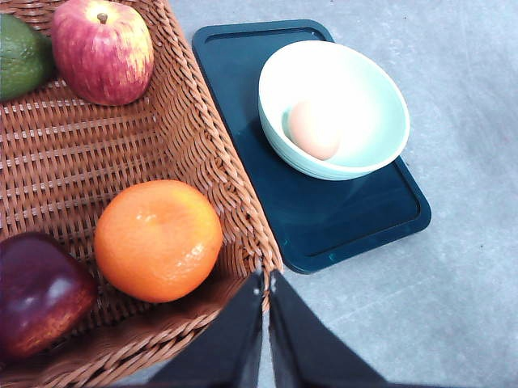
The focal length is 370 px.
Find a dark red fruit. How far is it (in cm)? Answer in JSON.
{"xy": [36, 295], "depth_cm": 18.7}
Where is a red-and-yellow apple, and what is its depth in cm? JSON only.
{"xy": [102, 50], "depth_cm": 25.3}
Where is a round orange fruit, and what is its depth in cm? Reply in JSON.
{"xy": [158, 240], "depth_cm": 21.3}
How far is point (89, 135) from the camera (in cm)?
29.1
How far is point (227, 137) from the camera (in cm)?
26.7
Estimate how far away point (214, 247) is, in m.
0.23
